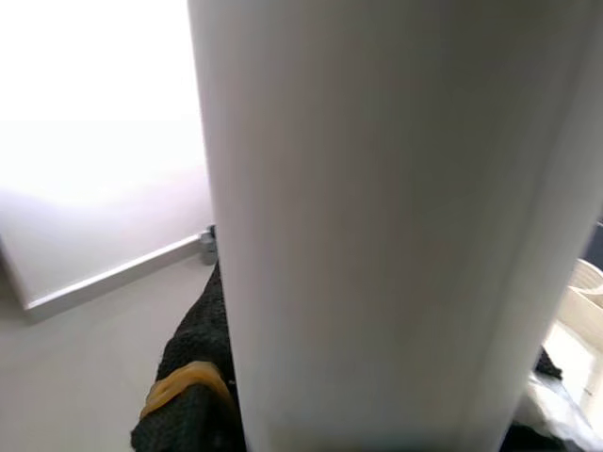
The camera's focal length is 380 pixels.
In this picture, how far from the camera is the spot at (332, 27) in centimeters? Roughly is fine.

4

how far away is the spot at (276, 238) from the camera in this shot
[centimeters] Roughly is fine.

5

How much distance separates the camera from the spot at (400, 365) in centimeters? Roughly is fine.

5

Where along the depth axis is the spot at (543, 27), counting from the camera in centimeters? Roughly is fine.

4

Distance of the spot at (507, 253) from camera < 6.1cm?

yep

